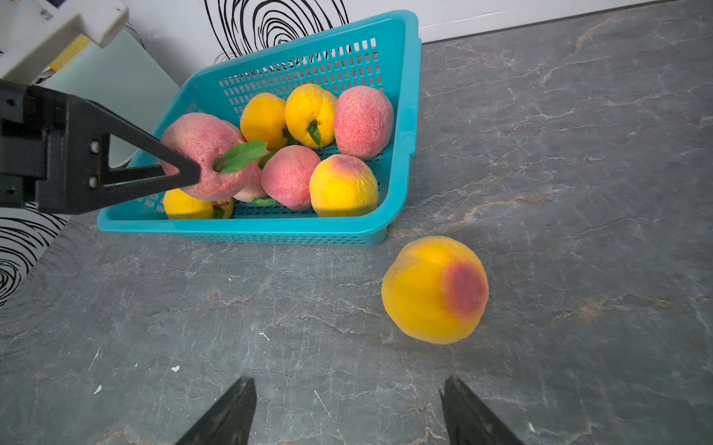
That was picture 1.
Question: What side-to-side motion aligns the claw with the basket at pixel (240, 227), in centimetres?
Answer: Left by 9.2 centimetres

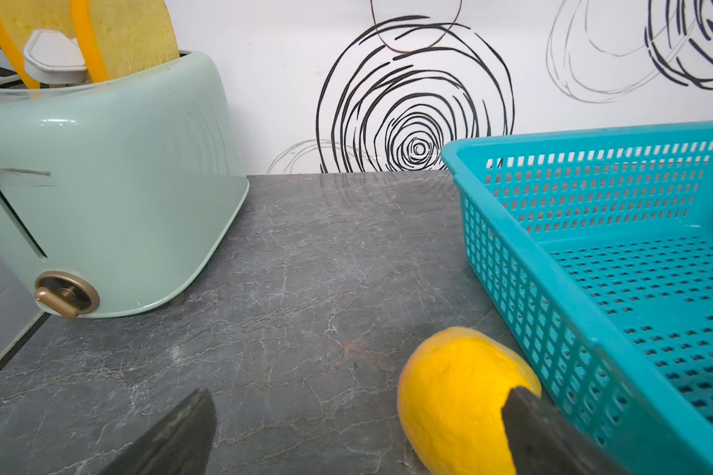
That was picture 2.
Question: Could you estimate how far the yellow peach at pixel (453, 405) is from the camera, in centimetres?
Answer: 14.0 centimetres

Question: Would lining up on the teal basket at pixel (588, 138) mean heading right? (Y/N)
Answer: Y

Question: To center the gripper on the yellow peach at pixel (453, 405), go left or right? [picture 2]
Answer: Right

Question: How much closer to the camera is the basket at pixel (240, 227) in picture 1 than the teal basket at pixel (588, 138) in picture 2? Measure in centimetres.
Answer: 8.7 centimetres

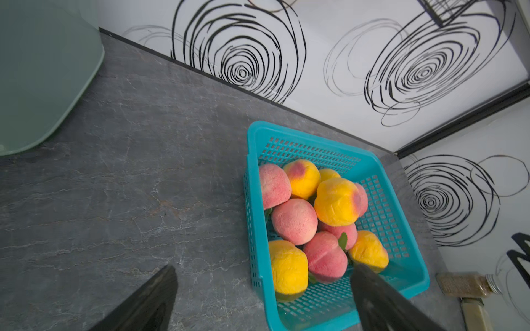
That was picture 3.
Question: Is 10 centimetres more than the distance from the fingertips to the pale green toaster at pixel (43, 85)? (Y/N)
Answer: N

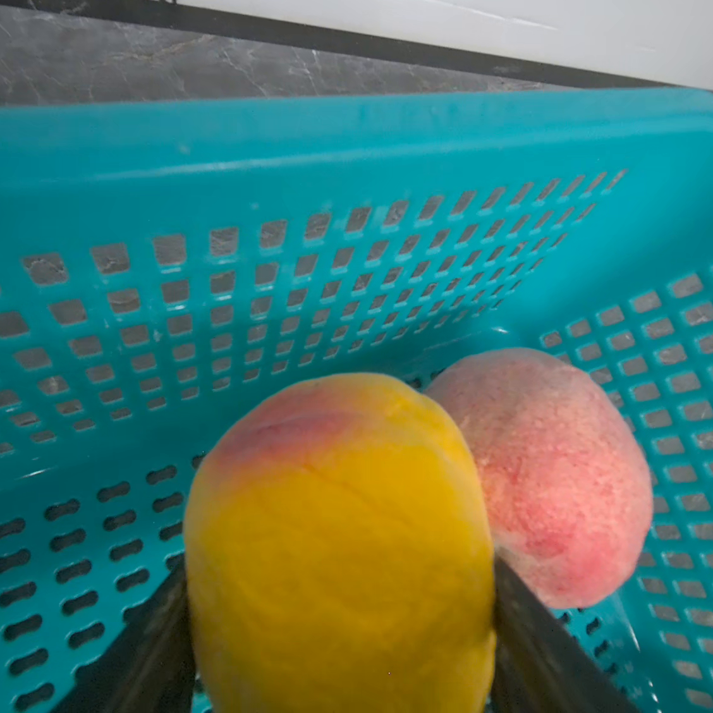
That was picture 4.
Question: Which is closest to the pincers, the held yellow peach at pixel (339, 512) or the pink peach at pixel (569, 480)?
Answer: The held yellow peach

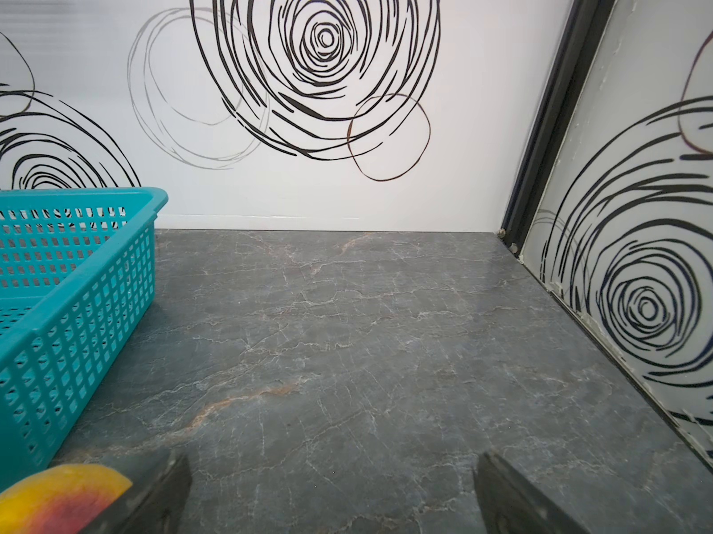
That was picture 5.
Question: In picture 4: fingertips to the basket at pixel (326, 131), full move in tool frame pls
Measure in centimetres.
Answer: Left by 0.2 centimetres; up by 8.4 centimetres; forward by 2.7 centimetres

